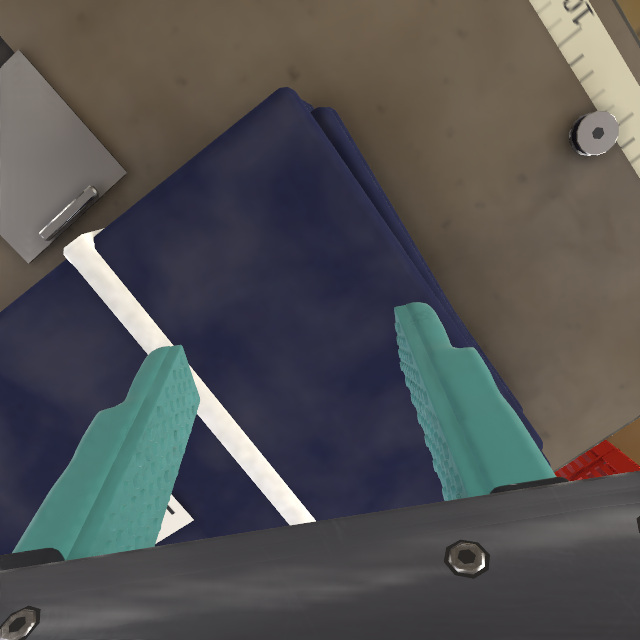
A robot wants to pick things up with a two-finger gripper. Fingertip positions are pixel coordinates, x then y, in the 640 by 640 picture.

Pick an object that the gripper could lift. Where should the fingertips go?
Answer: [[589, 178], [590, 88]]

